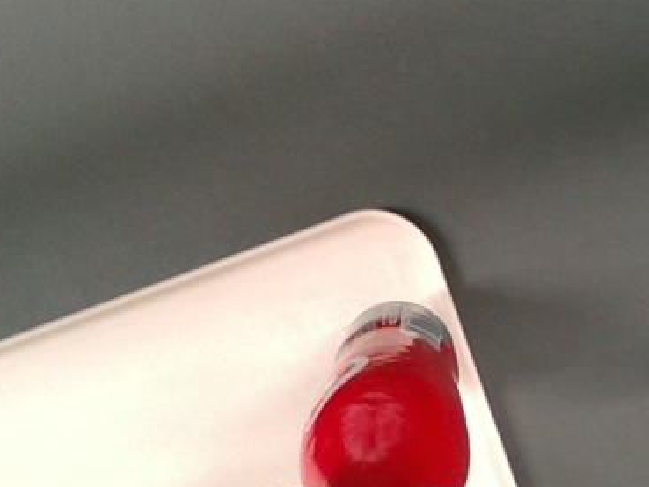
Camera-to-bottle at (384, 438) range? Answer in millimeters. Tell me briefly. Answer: Close to 159 mm.
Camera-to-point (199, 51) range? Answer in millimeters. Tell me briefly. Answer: Close to 358 mm.
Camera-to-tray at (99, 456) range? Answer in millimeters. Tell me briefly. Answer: Close to 379 mm.
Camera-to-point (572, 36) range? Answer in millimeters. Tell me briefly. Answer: Close to 318 mm.
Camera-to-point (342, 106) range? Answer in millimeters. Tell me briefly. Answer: Close to 343 mm.
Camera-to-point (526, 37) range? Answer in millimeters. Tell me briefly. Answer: Close to 322 mm.
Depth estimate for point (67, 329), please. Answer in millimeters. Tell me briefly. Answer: Roughly 380 mm.
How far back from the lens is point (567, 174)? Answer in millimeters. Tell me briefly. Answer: 320 mm, roughly.
